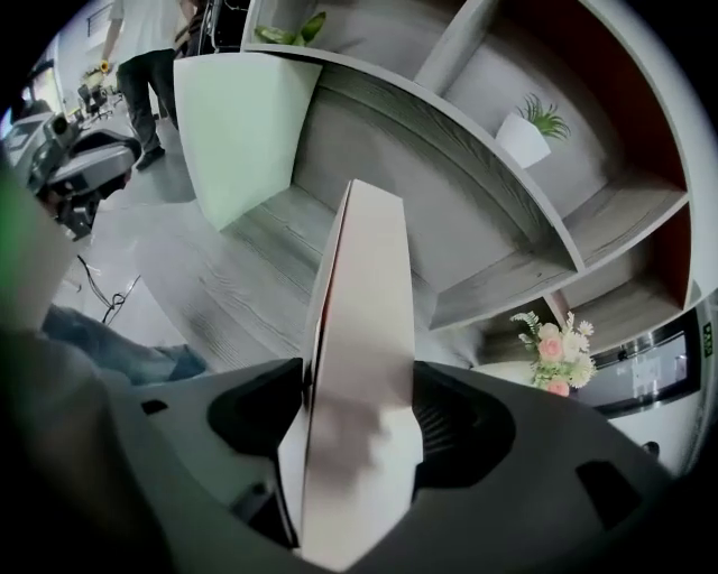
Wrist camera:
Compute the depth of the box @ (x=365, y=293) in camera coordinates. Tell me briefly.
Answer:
Maybe 94 mm.
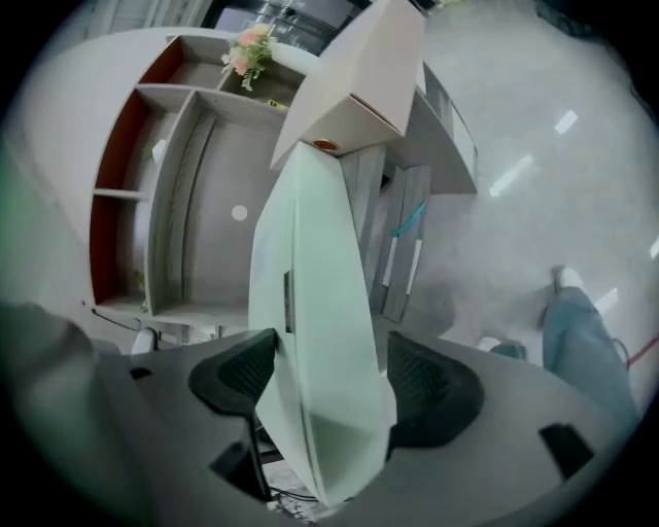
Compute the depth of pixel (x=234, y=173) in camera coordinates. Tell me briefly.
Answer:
Maybe 419 mm.
